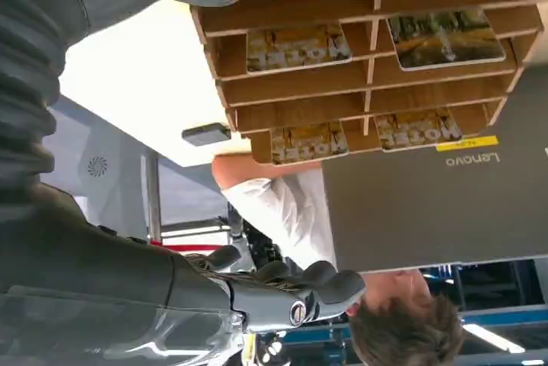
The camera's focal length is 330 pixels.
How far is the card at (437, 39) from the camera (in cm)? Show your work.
Real span ~ 5.1 cm
Endpoints: (394, 44), (494, 33)
Apparent span = sqrt((494 - 394)**2 + (44 - 33)**2) = 101 px
Distance = focal length * real span / apparent span = 330 * 5.1 / 101 = 16.7 cm
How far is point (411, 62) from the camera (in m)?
0.164
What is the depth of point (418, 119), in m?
0.229
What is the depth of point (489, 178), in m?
0.356
